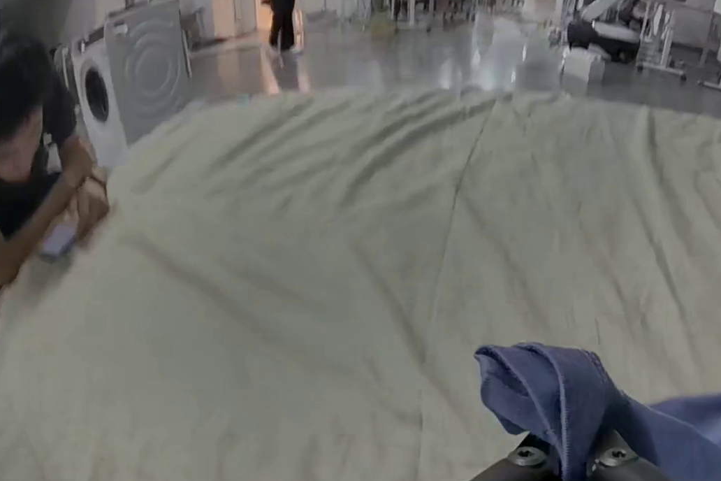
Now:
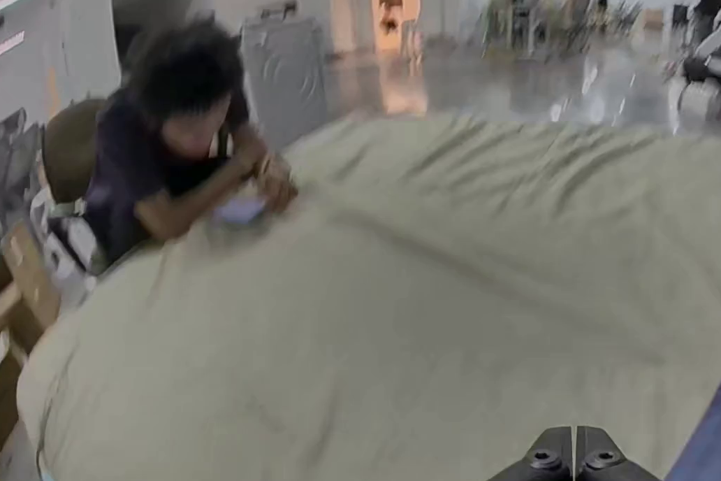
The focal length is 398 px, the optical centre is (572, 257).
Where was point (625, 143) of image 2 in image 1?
[458, 109]
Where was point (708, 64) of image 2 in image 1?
[594, 29]
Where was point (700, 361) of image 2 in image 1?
[477, 404]
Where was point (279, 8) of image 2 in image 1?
out of view
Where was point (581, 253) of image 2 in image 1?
[355, 255]
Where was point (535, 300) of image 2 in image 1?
[283, 326]
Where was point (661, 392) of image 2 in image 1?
[414, 457]
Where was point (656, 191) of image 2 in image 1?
[476, 163]
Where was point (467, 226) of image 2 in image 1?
[241, 231]
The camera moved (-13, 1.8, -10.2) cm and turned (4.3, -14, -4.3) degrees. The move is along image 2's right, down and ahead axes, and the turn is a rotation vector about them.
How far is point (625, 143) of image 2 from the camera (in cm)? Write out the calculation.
Same point in image 1: (458, 109)
Lens distortion: too large to triangulate
Estimated depth ≈ 83.9 cm
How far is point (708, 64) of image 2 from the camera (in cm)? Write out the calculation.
Same point in image 1: (594, 29)
Lens distortion: too large to triangulate
Estimated depth ≈ 344.3 cm
